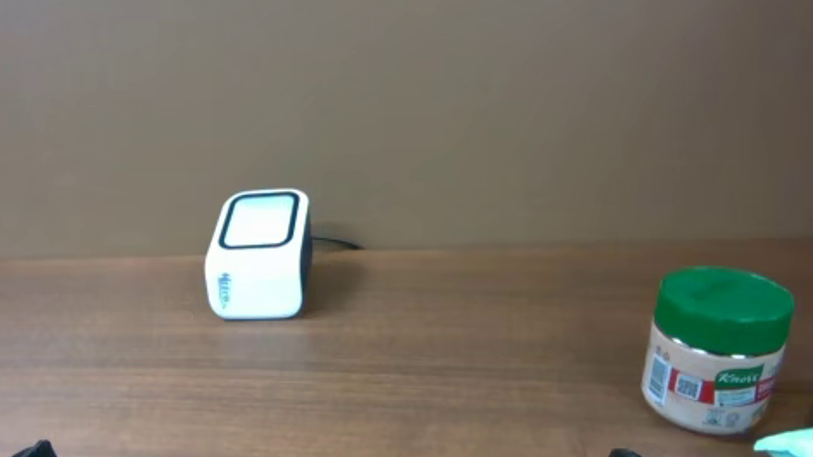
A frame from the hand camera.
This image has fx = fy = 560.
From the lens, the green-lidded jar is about 12.1 inches away.
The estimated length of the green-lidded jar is 3.9 inches.
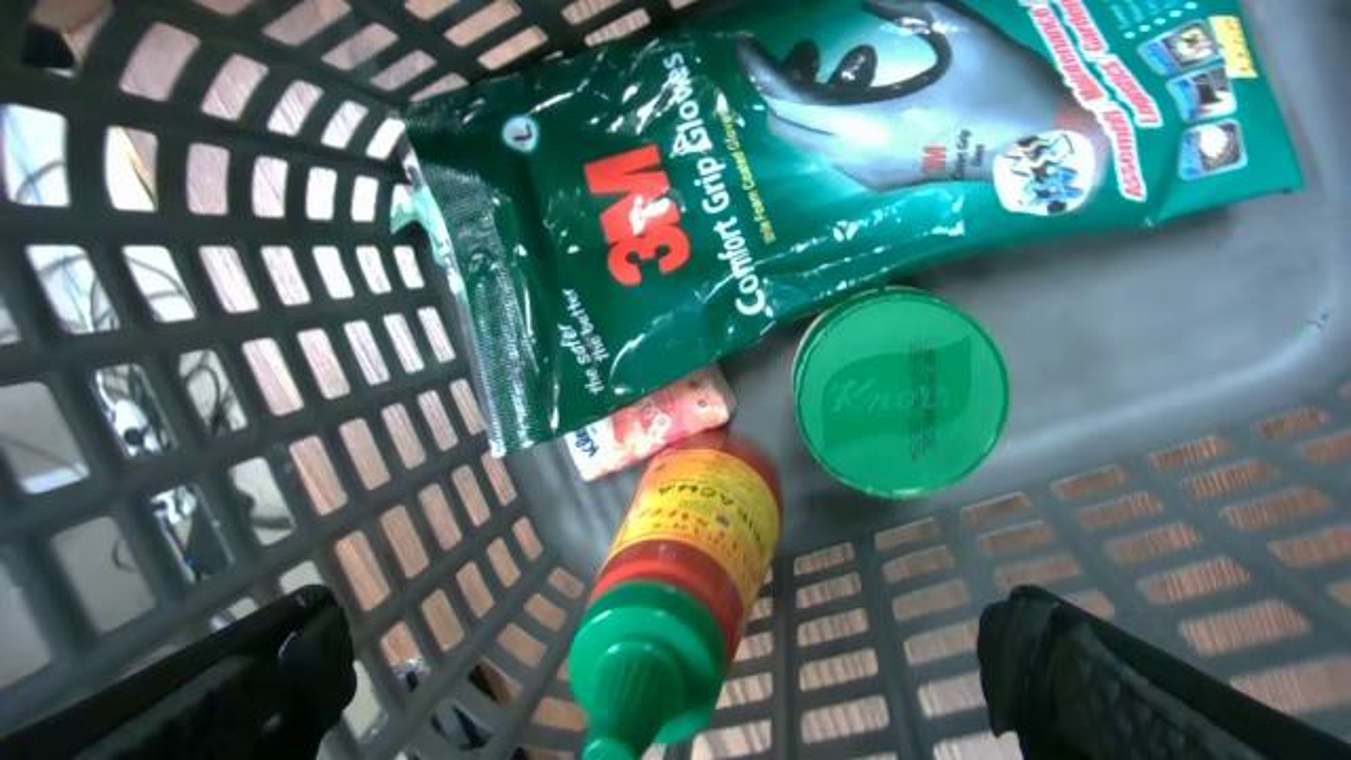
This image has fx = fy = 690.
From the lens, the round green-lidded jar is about 8.5 inches away.
